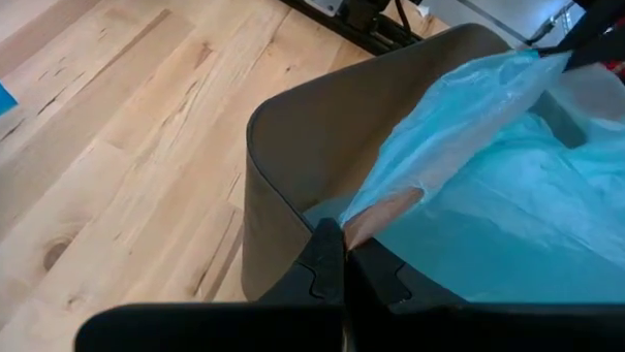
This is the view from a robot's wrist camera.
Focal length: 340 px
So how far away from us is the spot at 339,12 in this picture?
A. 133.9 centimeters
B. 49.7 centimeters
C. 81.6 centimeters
B
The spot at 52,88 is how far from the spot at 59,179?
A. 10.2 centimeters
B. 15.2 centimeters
A
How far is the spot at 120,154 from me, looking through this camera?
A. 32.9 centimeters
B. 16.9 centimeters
A
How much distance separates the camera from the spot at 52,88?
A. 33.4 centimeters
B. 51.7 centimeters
A
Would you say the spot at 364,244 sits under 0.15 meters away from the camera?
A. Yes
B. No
A
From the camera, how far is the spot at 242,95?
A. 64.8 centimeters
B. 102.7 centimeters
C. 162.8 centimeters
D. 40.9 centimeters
D
